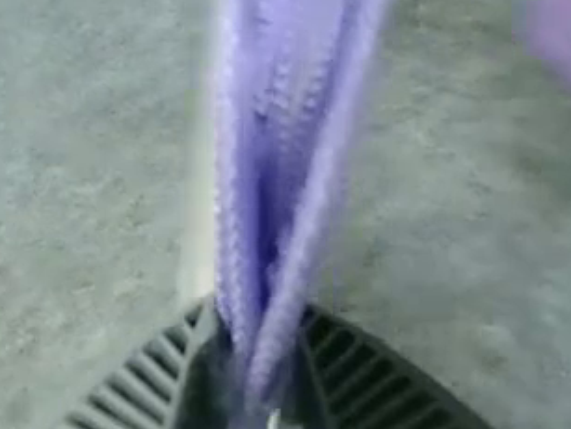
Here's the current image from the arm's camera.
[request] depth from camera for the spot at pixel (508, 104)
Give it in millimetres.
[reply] 331 millimetres
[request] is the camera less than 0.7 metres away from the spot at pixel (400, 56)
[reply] yes
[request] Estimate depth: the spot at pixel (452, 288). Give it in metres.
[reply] 0.29 metres
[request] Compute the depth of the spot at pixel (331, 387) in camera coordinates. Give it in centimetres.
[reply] 11 centimetres
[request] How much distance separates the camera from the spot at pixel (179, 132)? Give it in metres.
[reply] 0.36 metres
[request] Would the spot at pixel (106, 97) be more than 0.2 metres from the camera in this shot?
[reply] yes
